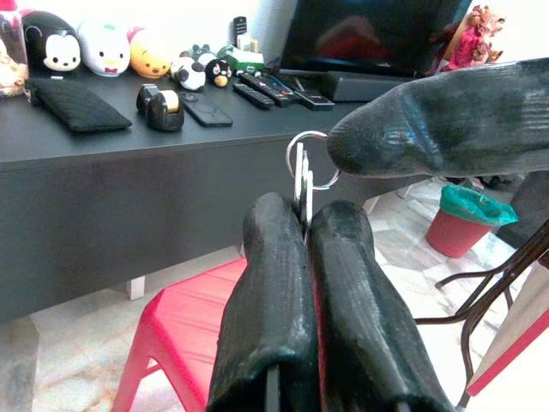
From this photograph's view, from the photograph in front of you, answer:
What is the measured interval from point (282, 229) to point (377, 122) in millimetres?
48

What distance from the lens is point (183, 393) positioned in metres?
0.437

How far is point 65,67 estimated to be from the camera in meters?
0.684

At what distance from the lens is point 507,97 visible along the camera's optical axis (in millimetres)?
100

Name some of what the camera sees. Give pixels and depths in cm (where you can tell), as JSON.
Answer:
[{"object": "keys", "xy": [303, 182], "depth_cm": 11.3}, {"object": "silver key ring", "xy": [299, 145]}]

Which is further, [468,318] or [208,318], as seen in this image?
[468,318]

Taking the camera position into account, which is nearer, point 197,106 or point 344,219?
point 344,219

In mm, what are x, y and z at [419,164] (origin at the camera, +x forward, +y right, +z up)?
(109, 45, 13)

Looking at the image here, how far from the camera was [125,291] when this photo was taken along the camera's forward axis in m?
0.992

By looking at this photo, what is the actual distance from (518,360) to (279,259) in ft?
2.947

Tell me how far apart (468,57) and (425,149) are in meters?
1.806

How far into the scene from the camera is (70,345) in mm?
840

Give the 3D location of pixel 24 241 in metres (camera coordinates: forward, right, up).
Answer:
(0.536, -0.392, -0.055)

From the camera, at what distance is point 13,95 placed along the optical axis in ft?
1.893

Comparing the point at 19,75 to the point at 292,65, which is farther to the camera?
the point at 292,65

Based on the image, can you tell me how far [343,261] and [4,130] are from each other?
61.2 cm

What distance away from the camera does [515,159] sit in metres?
0.103

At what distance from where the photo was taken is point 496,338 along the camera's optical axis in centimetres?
82.9
